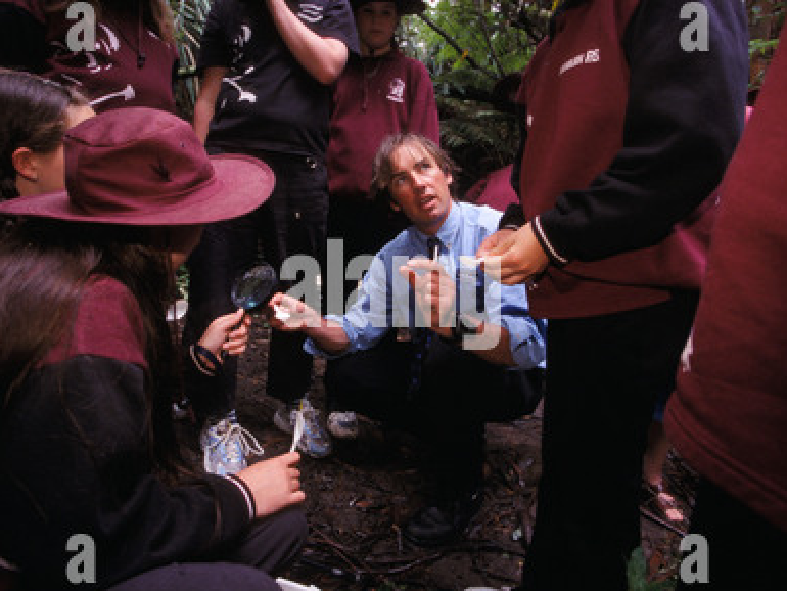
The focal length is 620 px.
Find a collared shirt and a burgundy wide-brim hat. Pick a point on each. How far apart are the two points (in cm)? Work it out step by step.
Collared shirt: pixel (399, 301), depth ≈ 156.9 cm
Burgundy wide-brim hat: pixel (148, 174), depth ≈ 86.8 cm
Offset in the image plane ≈ 39.3 cm
Depth offset = 156.9 - 86.8 = 70.1 cm
Straight-line distance = √(offset in the image plane² + depth offset²) = √(39.3² + 70.1²) = 80.4 cm
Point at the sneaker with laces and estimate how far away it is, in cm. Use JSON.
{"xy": [227, 446], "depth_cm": 153.5}
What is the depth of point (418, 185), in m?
1.490
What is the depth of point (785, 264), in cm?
58.0
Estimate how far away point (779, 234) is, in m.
0.580
